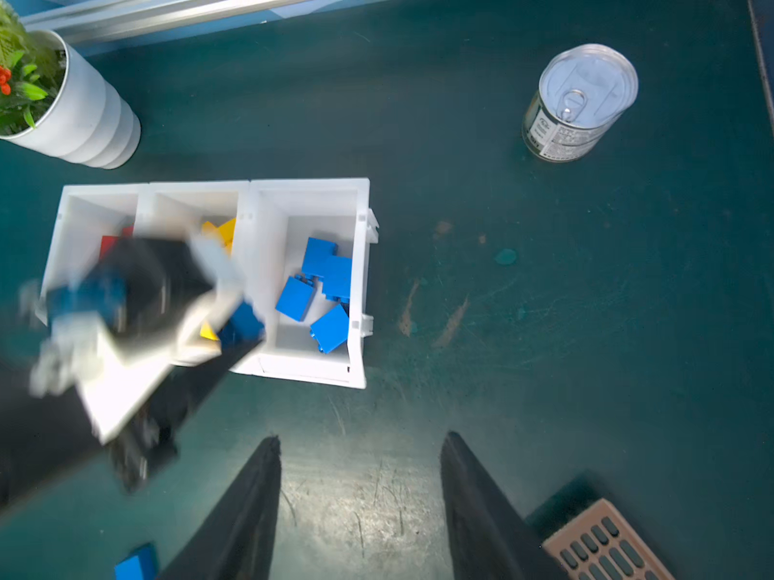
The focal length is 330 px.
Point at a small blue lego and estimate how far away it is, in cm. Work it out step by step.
Pixel: (320, 248)
Opposite edges: (314, 277), (323, 240)
Apparent span = sqrt((323 - 314)^2 + (277 - 240)^2) = 38 px
Physical span ≈ 4.0 cm
Distance = focal length * physical span / apparent span = 330 * 4.0 / 38 = 34.7 cm
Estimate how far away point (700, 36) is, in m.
0.324
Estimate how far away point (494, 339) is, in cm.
32.2
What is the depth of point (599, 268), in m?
0.312
